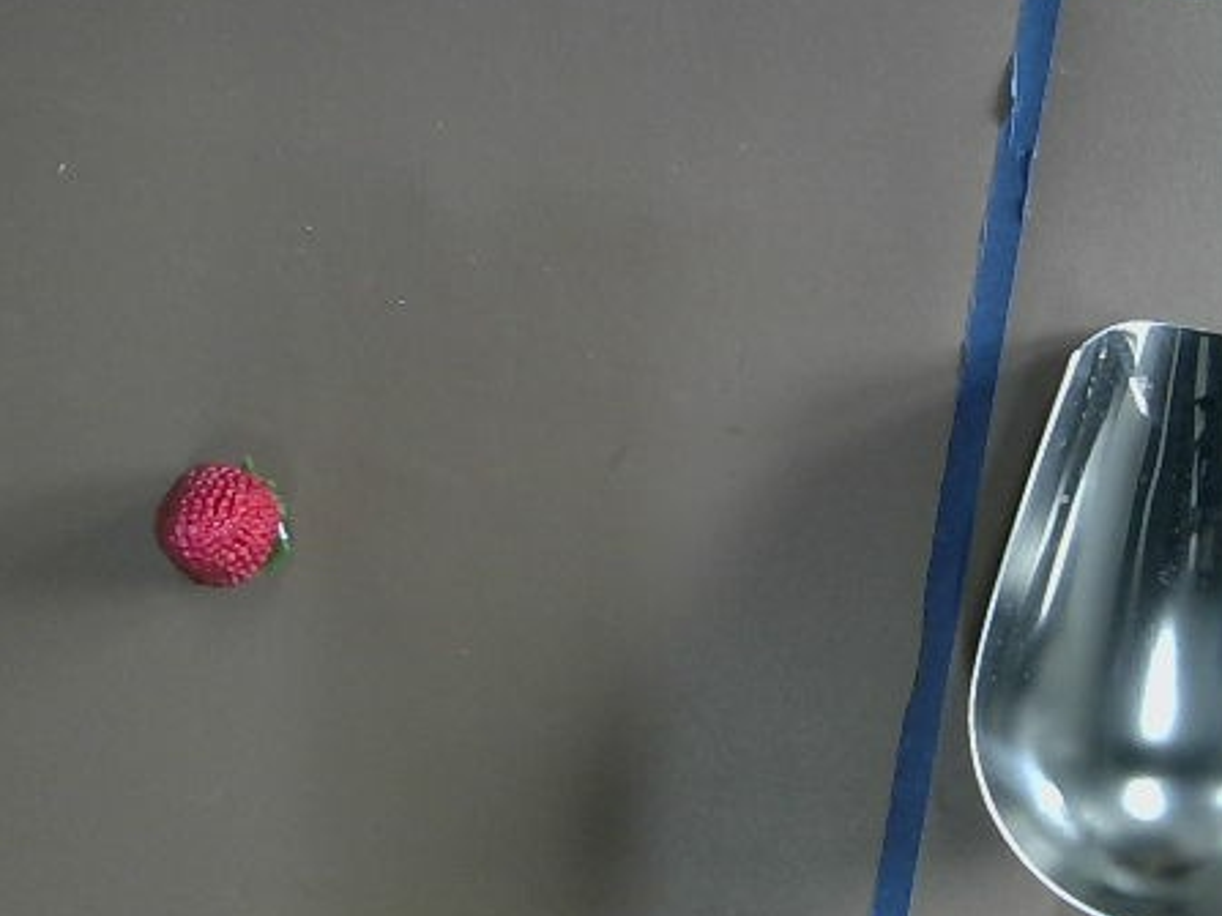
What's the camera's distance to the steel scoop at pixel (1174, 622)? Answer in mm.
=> approx. 317 mm
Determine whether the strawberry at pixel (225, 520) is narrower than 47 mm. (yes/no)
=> yes
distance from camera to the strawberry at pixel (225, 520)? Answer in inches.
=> approx. 12.8 in
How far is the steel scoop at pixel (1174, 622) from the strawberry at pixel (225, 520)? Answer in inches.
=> approx. 9.5 in
